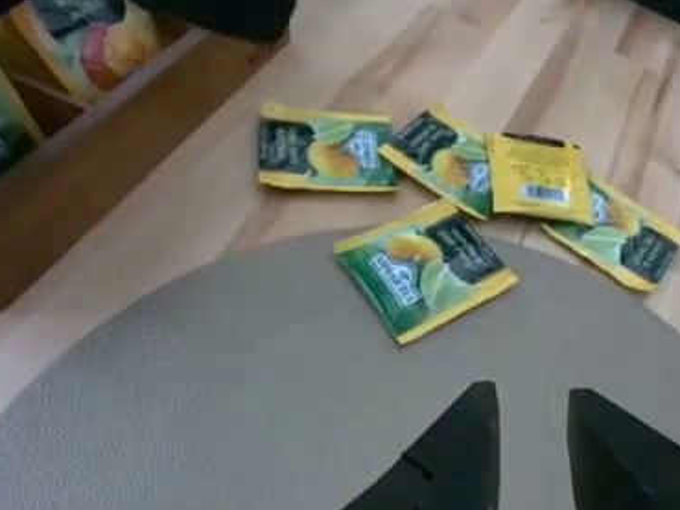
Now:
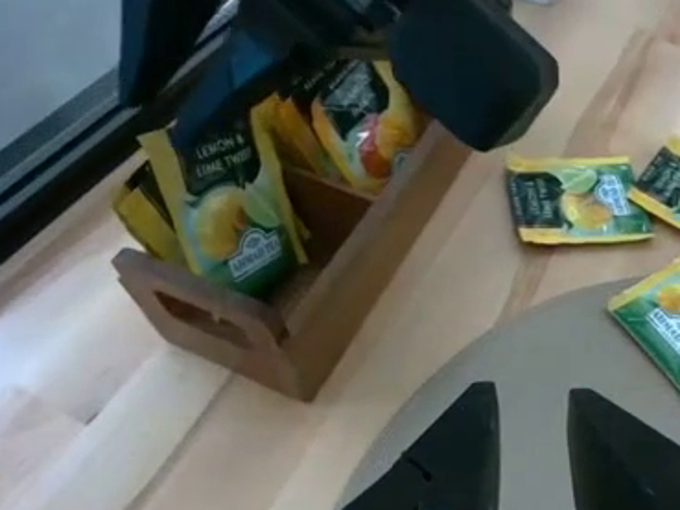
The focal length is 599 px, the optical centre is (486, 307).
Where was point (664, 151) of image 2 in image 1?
[426, 115]
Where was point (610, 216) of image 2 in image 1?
[357, 168]
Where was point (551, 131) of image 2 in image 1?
[318, 85]
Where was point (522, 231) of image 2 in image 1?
[262, 173]
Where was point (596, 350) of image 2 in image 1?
[316, 290]
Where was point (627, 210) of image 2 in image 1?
[375, 164]
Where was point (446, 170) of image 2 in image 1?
[189, 106]
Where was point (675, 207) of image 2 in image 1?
[424, 165]
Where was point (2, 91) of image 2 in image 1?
out of view
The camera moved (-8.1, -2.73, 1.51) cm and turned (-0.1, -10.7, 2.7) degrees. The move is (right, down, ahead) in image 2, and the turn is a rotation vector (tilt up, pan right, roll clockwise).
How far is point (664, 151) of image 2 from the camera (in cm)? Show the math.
Same point in image 1: (426, 115)
Lens distortion: small
Corrected for the turn = (426, 115) rotated by (0.1, 10.7, -2.7) degrees = (529, 115)
Parallax in x = 529 − 664 = -135 px
Pixels from centre = 529 − 486 = 43 px
Depth = (focal length × move right − pixels from centre × move ahead) / parallax = (599 × (-8.1) − 43 × 1.51) / (-135) = (-4851.9 − 64.93) / (-135) = -4916.83 / (-135) = 36.4 cm
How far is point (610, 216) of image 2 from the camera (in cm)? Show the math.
Same point in image 1: (357, 168)
Lens distortion: small
Corrected for the turn = (357, 168) rotated by (0.1, 10.7, -2.7) degrees = (465, 174)
Parallax in x = 465 − 610 = -145 px
Pixels from centre = 465 − 486 = -21 px
Depth = (focal length × move right − pixels from centre × move ahead) / parallax = (599 × (-8.1) − (-21) × 1.51) / (-145) = (-4851.9 − (-31.71)) / (-145) = -4820.19 / (-145) = 33.2 cm
